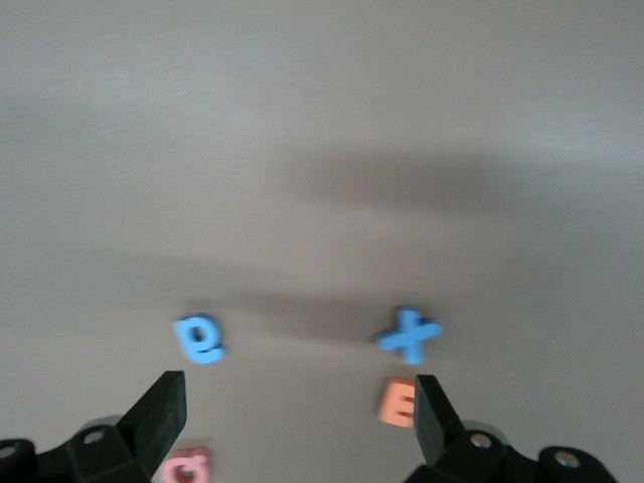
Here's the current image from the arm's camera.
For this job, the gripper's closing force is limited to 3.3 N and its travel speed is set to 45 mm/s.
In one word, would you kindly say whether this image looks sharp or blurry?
Blurry
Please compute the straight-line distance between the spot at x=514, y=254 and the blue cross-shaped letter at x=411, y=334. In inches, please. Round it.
approximately 3 inches
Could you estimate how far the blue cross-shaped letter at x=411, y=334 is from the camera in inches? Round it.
approximately 10 inches
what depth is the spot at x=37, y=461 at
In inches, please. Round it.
approximately 4 inches
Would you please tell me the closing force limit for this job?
3.3 N
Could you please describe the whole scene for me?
A wrist or gripper camera looks towards a plain grey surface with soft shadows and faint reflections. A few small, colourful pieces shaped like letters or symbols lie on it, in blue, orange and pink. Two dark gripper fingers reach in from the lower corners.
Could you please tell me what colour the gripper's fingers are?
Black
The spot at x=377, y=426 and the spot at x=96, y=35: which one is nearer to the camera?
the spot at x=96, y=35
